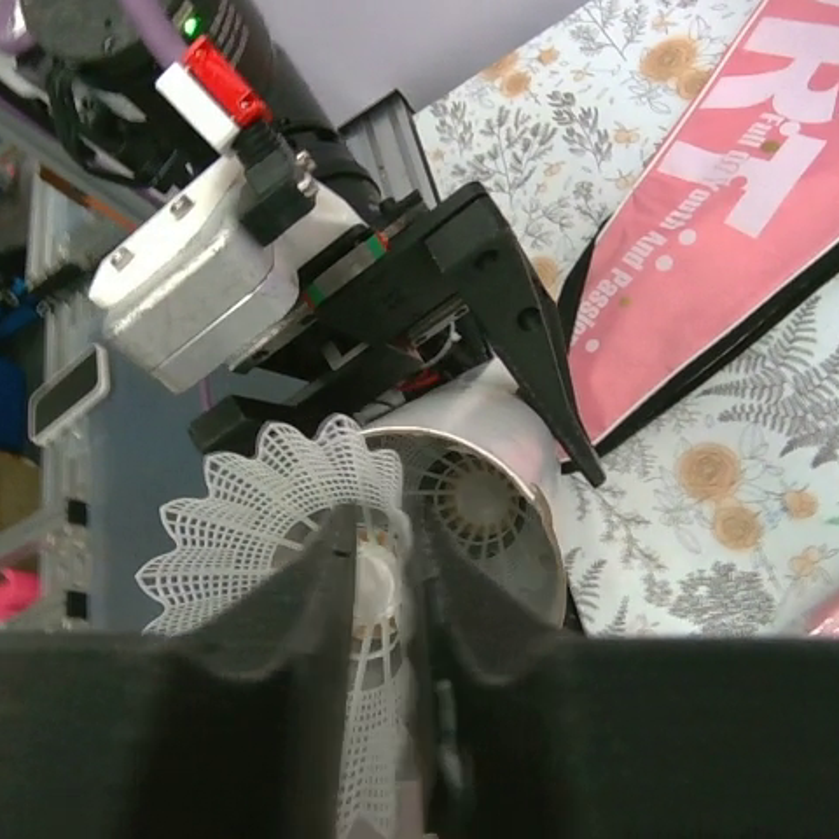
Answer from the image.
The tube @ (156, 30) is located 11.5cm from the end effector's fingertips.
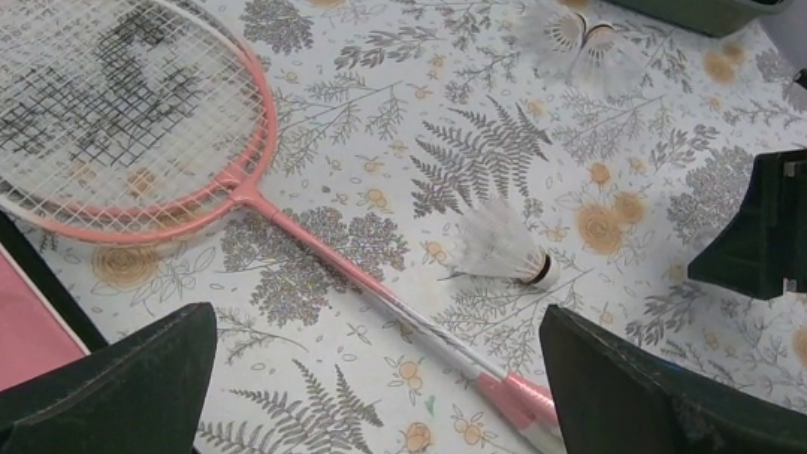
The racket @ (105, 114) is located 33.7cm from the end effector's fingertips.
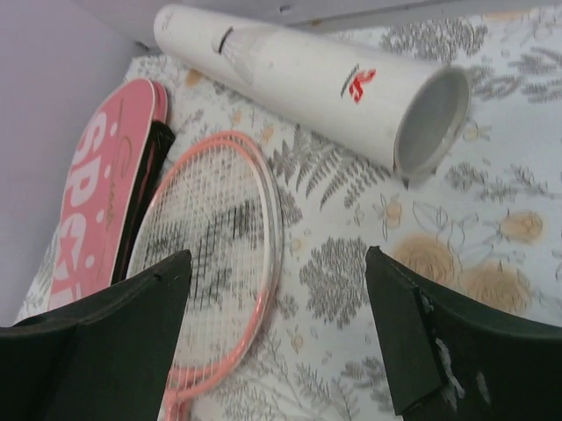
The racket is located 20.9cm from the end effector's fingertips.
